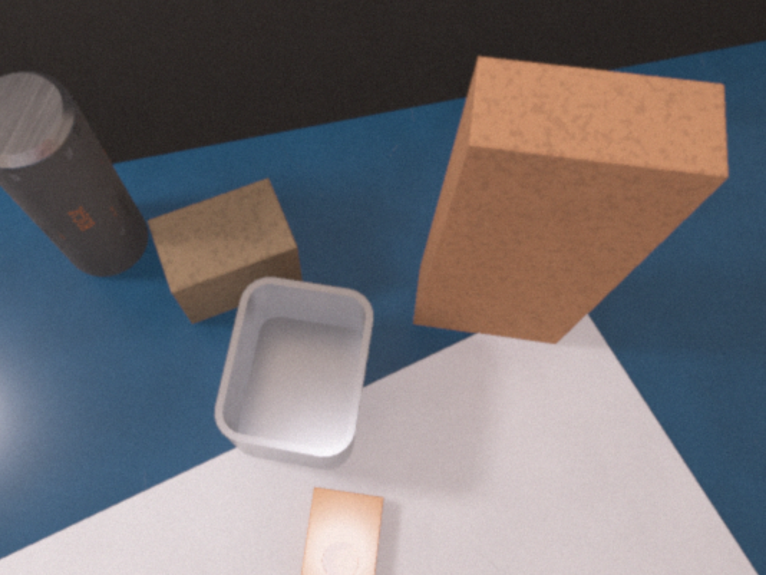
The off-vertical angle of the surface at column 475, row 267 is 0 deg.
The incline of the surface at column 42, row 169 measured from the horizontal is 90 deg.
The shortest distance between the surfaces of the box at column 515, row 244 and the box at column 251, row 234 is 72 millimetres.
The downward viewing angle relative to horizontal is 68 deg.
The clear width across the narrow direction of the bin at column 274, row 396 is 64 millimetres.
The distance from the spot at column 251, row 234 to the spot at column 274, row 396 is 95 millimetres.
